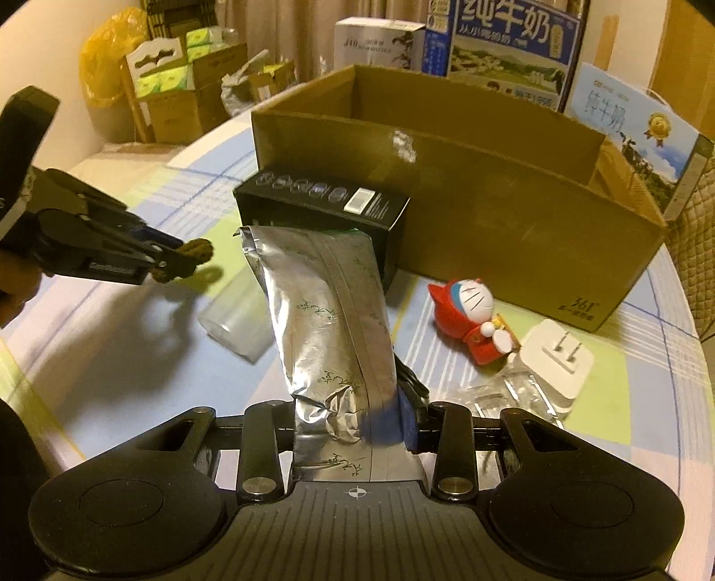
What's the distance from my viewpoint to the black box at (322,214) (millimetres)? Somewhere near 222 millimetres.
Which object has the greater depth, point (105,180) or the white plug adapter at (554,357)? Point (105,180), by depth.
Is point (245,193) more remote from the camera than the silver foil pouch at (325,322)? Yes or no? Yes
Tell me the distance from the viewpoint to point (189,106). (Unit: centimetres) Estimated at 92.3 centimetres.
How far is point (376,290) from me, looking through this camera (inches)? That's 5.3 inches.
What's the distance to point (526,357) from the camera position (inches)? Its depth is about 8.2 inches.
